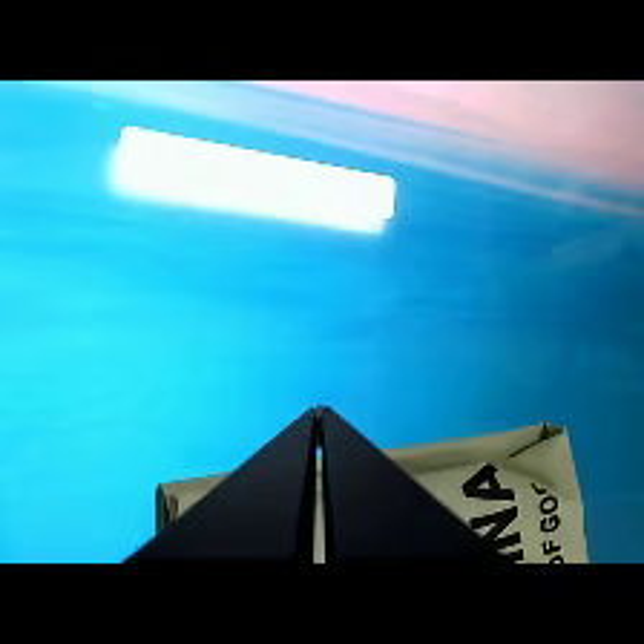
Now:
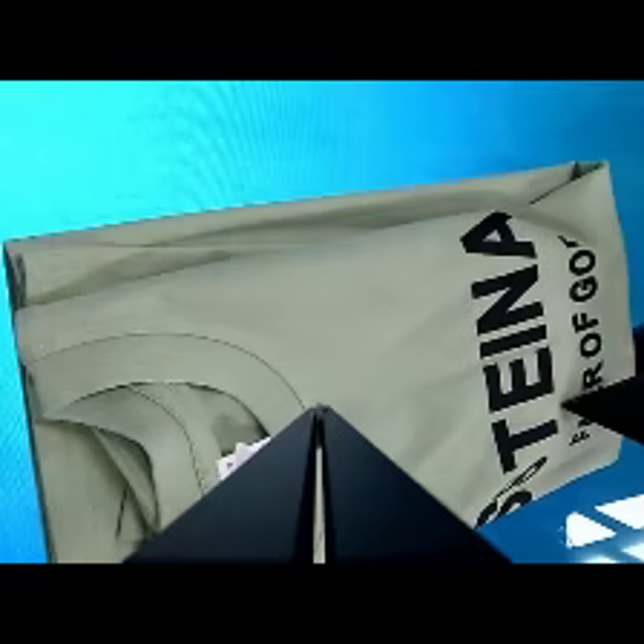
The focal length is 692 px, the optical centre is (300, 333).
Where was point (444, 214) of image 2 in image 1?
[442, 469]
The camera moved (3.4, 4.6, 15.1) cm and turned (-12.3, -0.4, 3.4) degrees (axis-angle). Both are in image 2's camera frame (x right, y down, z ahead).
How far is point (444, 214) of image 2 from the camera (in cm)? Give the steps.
In image 1: (442, 469)
Lens distortion: small
Corrected for the turn = (442, 469) rotated by (12.3, 0.4, -3.4) degrees = (448, 310)
Disparity in y = 310 - 214 = 96 px
Pixels from centre = 310 - 333 = -23 px
Depth = (focal length * move down - pixels from centre * move ahead) / disparity = (692 * 4.6 - (-23) * 15.1) / 96 = (3183.2 - (-347.3)) / 96 = 3530.5 / 96 = 36.8 cm
